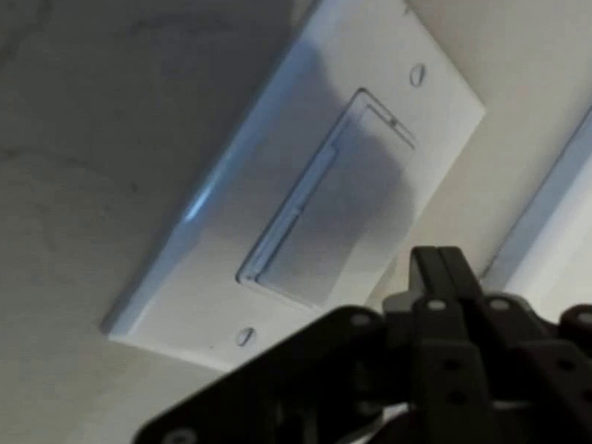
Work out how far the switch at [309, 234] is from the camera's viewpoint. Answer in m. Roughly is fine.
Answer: 0.17 metres from the camera.
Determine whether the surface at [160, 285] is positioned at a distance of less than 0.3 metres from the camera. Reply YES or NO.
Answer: YES
